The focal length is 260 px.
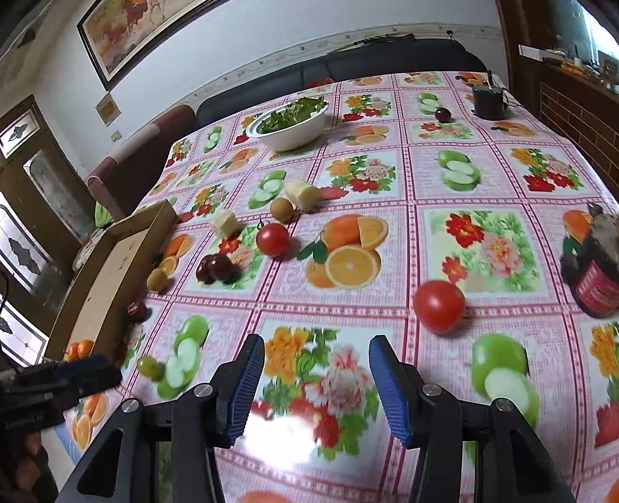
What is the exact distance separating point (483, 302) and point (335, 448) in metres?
0.136

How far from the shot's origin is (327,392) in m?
0.144

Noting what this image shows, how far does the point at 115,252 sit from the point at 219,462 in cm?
46.1

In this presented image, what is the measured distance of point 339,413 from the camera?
0.433ft

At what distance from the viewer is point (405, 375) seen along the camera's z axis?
0.267ft

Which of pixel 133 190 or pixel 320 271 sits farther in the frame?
pixel 133 190

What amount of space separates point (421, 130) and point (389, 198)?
0.603ft

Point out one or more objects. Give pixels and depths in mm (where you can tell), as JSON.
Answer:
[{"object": "red jar", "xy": [600, 270]}, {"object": "dark cup", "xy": [489, 100], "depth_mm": 297}, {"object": "brown fruit", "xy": [282, 208], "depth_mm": 276}]

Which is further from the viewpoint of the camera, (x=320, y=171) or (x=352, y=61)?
(x=352, y=61)

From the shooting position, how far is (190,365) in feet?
0.629

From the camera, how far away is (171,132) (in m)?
1.498

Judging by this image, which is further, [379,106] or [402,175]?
[379,106]

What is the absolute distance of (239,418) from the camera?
70 millimetres

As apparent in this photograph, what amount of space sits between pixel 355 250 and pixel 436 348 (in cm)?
10.9

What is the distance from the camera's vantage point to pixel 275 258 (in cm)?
24.9

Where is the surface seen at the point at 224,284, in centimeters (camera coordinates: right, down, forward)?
(-8.5, 3.2, 24.9)

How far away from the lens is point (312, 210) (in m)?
0.285

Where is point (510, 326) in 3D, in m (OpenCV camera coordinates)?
(0.133, 0.046, 0.129)
